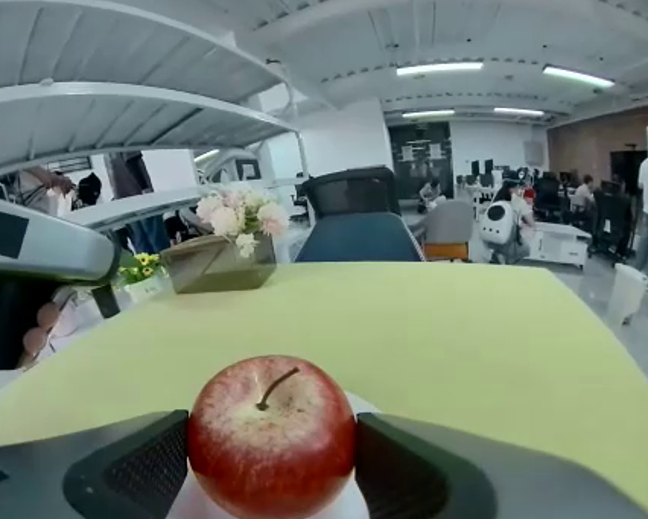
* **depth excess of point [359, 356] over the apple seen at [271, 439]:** 15 centimetres
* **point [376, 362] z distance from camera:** 20 centimetres
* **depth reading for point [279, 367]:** 9 centimetres
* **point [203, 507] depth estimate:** 7 centimetres
